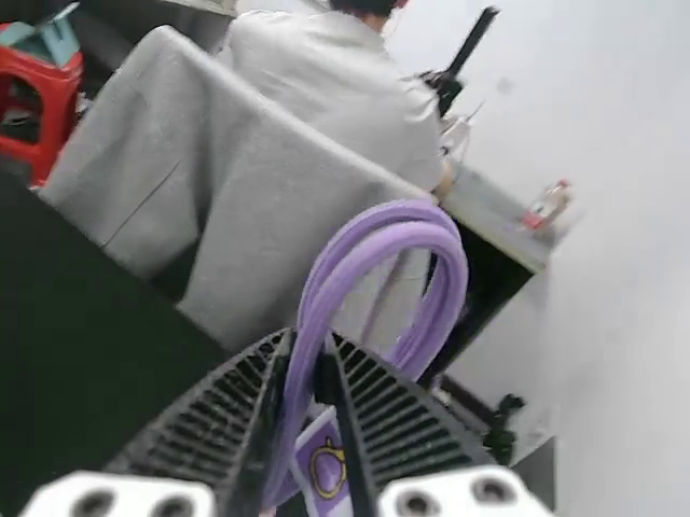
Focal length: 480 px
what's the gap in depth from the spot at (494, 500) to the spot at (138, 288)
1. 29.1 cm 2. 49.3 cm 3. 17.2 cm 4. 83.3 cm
2
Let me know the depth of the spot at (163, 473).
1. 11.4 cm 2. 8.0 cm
2
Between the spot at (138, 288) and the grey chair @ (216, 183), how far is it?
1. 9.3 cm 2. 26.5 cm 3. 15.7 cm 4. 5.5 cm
3
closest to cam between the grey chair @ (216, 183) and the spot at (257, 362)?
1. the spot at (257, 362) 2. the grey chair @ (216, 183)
1
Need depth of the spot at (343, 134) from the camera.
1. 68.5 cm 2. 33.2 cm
1
